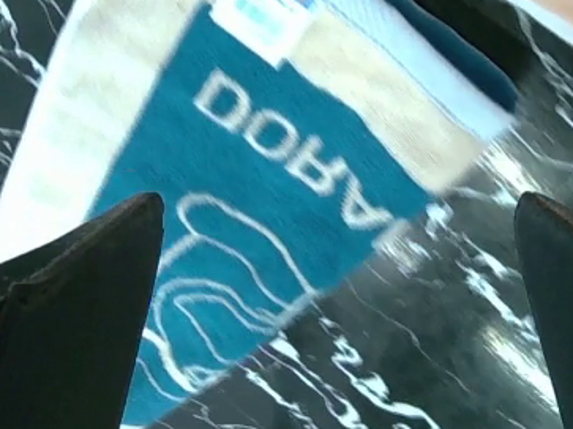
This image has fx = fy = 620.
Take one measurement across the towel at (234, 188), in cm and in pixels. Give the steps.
True span: about 18.5 cm
Edges: (66, 20), (331, 285)
Apparent span = sqrt((331 - 66)^2 + (285 - 20)^2) = 375 px
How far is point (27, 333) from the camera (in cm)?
8.6
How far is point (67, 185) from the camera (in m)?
0.354
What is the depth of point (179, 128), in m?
0.300
